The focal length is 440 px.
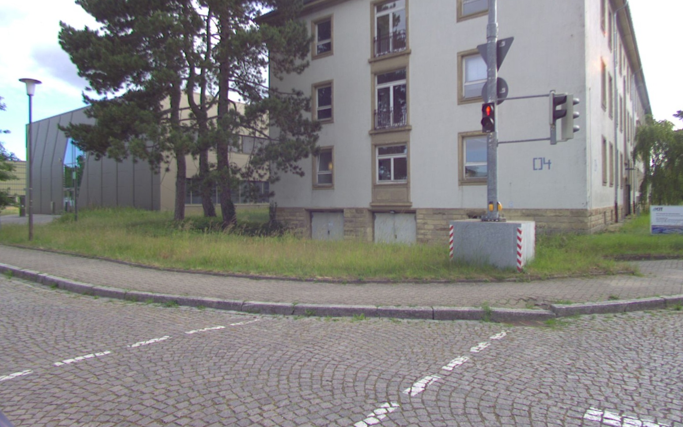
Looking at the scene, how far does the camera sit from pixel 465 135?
1890cm

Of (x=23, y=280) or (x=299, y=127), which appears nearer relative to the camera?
(x=23, y=280)

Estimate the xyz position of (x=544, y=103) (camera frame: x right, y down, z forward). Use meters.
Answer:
(7.89, -4.14, 16.98)

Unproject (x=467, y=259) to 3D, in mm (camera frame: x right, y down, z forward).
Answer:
(2518, 890, 8890)

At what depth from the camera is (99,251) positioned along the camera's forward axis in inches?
453

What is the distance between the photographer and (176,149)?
16606 millimetres

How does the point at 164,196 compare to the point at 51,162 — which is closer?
the point at 164,196

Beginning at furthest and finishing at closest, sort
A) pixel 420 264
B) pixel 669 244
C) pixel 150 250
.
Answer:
pixel 669 244, pixel 150 250, pixel 420 264

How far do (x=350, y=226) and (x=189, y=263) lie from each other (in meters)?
13.6

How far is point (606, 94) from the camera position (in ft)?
68.6

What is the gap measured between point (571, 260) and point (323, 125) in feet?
53.3

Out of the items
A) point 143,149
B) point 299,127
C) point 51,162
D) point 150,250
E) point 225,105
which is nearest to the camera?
point 150,250

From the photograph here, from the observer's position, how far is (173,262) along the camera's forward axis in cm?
1001

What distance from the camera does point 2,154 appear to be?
78.2 ft

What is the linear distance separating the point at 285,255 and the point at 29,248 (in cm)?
976

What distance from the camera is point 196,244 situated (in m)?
11.3

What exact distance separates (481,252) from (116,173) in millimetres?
36197

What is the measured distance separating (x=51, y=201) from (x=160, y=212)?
2229 centimetres

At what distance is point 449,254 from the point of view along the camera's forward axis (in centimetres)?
1097

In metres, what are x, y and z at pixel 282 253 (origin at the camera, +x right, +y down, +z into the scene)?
(-1.32, 0.87, 9.85)

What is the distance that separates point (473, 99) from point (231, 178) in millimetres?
10744

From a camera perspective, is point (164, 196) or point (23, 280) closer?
point (23, 280)

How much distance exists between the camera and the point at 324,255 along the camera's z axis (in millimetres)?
9306
